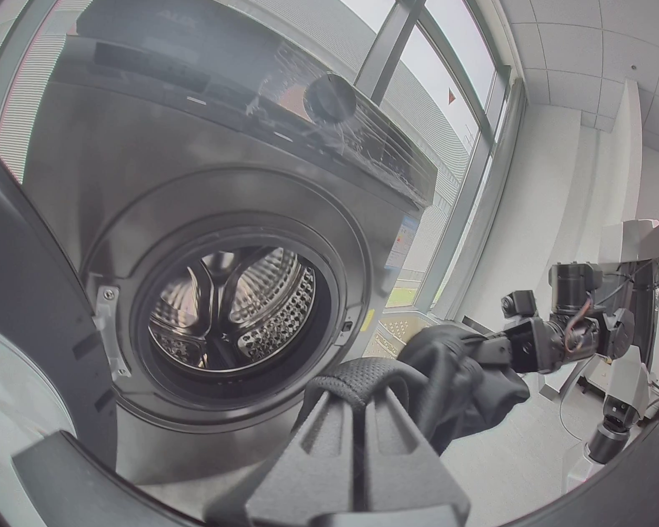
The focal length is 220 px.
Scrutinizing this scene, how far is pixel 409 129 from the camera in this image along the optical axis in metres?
1.093

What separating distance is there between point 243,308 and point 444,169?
5.558 ft

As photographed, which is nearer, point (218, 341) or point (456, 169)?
point (218, 341)

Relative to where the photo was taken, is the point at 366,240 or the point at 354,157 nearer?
the point at 354,157

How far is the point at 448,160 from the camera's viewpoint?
146.7cm

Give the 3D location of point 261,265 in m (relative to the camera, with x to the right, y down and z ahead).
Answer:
(-0.190, 0.007, 0.595)

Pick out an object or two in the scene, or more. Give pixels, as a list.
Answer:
- cloth (370, 377)

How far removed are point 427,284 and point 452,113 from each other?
1.532 m

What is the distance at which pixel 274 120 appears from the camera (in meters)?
0.196

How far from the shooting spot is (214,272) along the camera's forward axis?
1.670ft

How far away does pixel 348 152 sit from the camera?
25.8 cm

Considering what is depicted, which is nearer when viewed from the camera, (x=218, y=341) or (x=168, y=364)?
(x=168, y=364)

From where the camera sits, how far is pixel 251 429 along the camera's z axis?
0.367 meters

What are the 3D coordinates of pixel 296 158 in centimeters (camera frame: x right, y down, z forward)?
(-3.9, -11.9, 23.1)

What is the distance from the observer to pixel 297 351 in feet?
1.417

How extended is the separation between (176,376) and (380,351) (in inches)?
25.44

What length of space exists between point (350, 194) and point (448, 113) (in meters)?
1.631

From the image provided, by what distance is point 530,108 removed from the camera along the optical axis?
4.640ft
